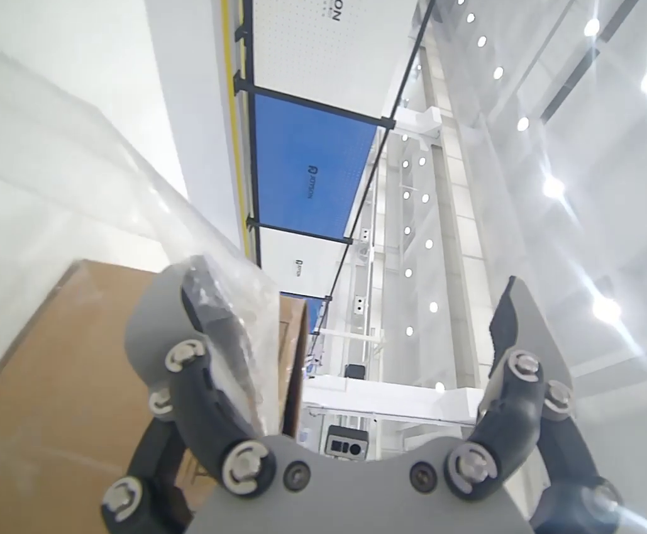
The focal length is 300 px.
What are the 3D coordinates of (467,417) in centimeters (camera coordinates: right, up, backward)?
(254.6, -269.3, -504.1)

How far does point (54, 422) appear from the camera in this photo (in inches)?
6.73

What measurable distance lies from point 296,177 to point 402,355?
5.08 m

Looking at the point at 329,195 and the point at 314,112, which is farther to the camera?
the point at 329,195

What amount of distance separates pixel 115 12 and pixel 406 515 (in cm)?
30.1

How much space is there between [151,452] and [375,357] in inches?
268.39

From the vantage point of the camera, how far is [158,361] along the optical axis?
3.33 inches

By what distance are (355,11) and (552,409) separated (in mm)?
2252

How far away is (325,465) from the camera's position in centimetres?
6.2

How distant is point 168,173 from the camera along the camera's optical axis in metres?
0.32

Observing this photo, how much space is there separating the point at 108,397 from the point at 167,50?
5.425ft

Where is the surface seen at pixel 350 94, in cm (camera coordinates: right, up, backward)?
(18.6, 121.9, -207.5)

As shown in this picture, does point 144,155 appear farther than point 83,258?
Yes

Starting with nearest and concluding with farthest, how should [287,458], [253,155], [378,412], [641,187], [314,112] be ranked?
[287,458] < [314,112] < [253,155] < [641,187] < [378,412]

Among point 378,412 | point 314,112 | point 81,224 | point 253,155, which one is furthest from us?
point 378,412

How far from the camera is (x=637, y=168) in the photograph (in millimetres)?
3498

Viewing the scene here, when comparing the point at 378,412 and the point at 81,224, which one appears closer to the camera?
the point at 81,224

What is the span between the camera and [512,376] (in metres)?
0.08

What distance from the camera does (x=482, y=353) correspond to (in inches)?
213.82

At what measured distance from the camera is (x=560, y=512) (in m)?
0.06

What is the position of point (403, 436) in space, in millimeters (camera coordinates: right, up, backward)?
(1696, -3653, -6234)

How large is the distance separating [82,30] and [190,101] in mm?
1717

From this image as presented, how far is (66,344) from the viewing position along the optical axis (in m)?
0.19
